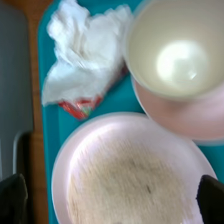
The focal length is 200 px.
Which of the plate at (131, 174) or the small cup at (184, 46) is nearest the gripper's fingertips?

plate

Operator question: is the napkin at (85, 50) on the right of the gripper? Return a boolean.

false

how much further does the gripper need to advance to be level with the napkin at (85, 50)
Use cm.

15.8

